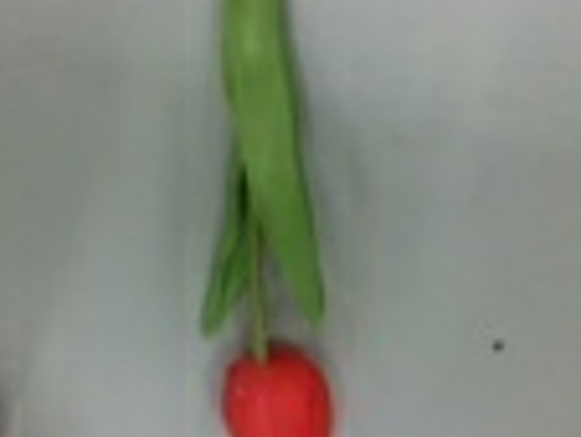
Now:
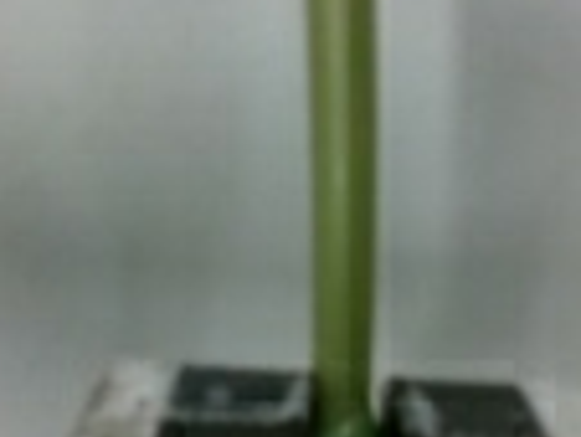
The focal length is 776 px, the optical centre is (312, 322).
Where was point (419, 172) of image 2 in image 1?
out of view
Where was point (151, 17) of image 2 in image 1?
out of view
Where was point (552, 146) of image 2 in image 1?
out of view
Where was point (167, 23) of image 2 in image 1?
out of view
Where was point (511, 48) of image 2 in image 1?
out of view
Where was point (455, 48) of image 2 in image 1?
out of view
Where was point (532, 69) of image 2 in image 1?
out of view
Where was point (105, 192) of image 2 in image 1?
out of view
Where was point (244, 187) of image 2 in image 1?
out of view
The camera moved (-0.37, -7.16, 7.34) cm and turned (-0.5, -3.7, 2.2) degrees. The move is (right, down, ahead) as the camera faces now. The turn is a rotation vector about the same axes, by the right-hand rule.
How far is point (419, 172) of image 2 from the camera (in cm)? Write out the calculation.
Same point in image 1: out of view, so can't triangulate
Estimated depth ~ 13.2 cm
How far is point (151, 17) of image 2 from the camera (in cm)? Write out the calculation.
Same point in image 1: out of view, so can't triangulate
Estimated depth ~ 12.4 cm
